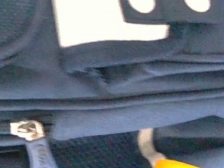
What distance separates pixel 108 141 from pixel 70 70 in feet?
0.22

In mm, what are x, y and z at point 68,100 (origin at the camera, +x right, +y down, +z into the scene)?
(-22, 8, 148)

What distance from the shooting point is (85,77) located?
0.15 metres

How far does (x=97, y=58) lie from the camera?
13.6 centimetres

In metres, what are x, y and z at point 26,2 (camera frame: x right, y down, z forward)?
(-0.039, -0.037, 0.131)

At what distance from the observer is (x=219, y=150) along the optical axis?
0.694 feet

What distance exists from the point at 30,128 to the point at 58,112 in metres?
0.02

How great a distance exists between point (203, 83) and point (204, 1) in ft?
0.15

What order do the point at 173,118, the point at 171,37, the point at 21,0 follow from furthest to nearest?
1. the point at 173,118
2. the point at 171,37
3. the point at 21,0

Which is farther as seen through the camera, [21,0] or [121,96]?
[121,96]

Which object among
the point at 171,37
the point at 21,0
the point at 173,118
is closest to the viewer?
the point at 21,0

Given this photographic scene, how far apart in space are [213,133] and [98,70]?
10.2 cm

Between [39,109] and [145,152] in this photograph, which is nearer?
[39,109]

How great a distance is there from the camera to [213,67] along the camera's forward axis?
0.552ft

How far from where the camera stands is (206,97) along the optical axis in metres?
0.18

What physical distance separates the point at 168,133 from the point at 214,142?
0.03m

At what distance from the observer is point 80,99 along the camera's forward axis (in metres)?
0.15

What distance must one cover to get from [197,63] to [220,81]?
26 millimetres

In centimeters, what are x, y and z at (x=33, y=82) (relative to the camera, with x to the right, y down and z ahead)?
(-3.7, -0.1, 13.7)

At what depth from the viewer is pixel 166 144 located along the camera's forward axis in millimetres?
200

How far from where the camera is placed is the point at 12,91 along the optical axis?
134 mm

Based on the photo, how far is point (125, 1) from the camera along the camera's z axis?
14.9 centimetres

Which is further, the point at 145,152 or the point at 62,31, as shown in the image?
the point at 145,152
